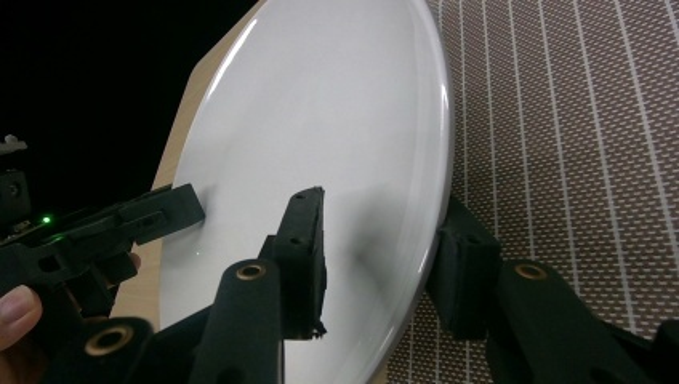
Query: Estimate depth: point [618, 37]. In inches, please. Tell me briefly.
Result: I'd say 5.1 inches.
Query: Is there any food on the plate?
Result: No, the plate is empty.
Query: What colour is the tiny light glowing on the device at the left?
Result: Green
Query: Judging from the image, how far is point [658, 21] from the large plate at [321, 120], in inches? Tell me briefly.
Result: It comes to 5.2 inches.
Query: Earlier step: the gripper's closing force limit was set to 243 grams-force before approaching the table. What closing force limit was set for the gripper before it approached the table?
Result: 243 grams-force
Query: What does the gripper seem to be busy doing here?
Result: Gripping a plate by its rim
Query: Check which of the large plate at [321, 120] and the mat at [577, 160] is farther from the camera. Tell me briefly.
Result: The large plate, it's more distant.
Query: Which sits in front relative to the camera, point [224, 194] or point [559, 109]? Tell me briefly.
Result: Pretty sure it's point [559, 109].
